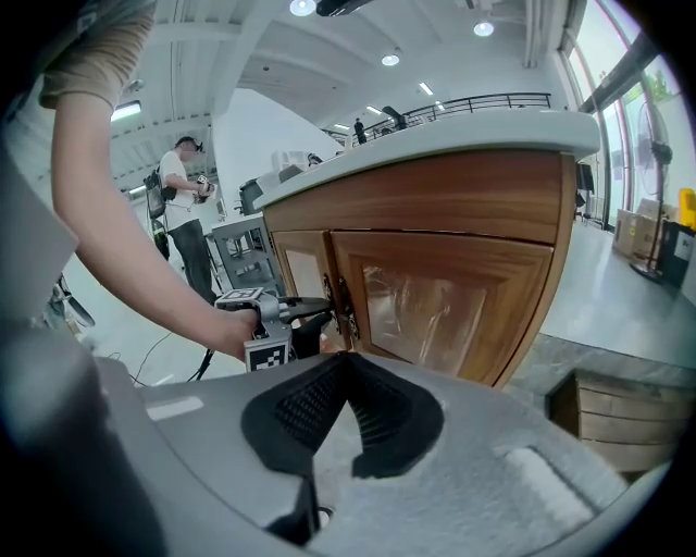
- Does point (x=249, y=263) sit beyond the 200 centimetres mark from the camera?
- No.
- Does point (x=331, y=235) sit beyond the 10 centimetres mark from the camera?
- Yes.
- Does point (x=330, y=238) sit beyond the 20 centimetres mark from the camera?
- Yes.
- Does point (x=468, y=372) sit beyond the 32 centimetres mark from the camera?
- No.
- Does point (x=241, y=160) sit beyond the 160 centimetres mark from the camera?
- Yes.
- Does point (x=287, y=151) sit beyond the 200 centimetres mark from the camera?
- Yes.
